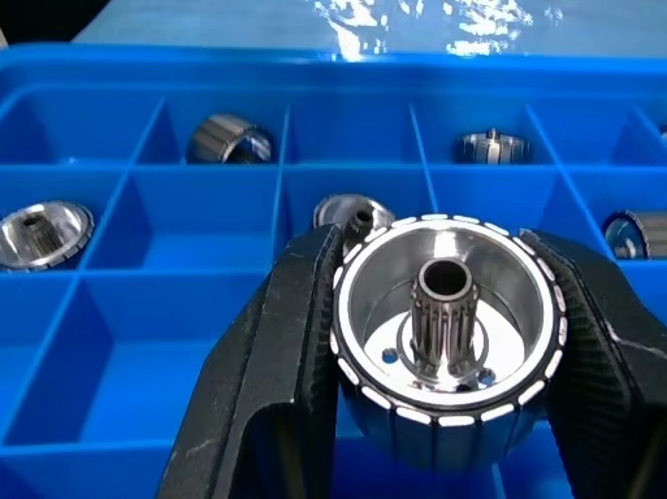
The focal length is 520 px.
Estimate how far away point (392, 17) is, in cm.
38.2
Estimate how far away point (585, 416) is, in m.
0.070
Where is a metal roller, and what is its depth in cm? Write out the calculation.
Pixel: (450, 326)
Edges: (443, 469), (454, 216)
Span in pixels = √((454 − 443)² + (469 − 216)²) = 253 px
True span ≈ 3.8 cm
Depth = focal length × true span / span in pixels = 520 × 3.8 / 253 = 7.8 cm
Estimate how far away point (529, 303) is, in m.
0.078
